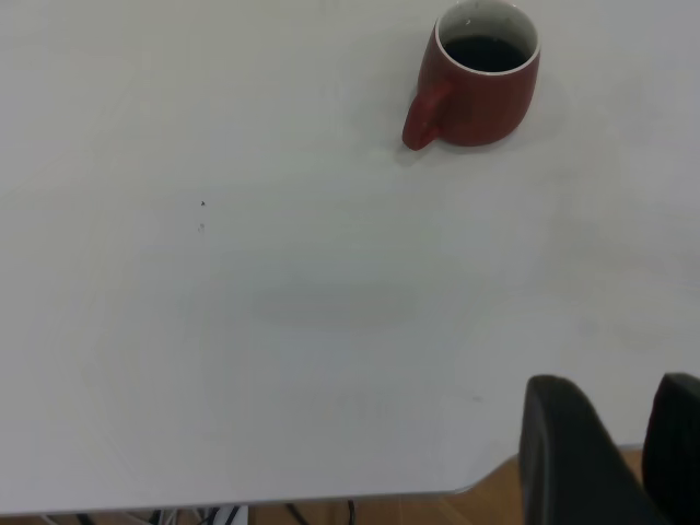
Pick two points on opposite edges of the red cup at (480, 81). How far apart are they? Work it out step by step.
Actual size ≈ 9.0 cm
Edge pixels: (422, 65), (531, 95)
Size in pixels = √((531 − 422)² + (95 − 65)²) = 113 px
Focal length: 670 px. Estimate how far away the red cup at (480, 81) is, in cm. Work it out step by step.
Distance from the camera = focal length × actual size / size in pixels = 670 × 9.0 / 113 = 53.4 cm
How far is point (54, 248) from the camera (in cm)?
53.6
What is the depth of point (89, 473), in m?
0.462
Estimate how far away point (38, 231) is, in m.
0.542
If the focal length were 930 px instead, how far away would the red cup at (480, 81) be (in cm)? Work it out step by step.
Distance from the camera = focal length × actual size / size in pixels = 930 × 9.0 / 113 = 74.1 cm
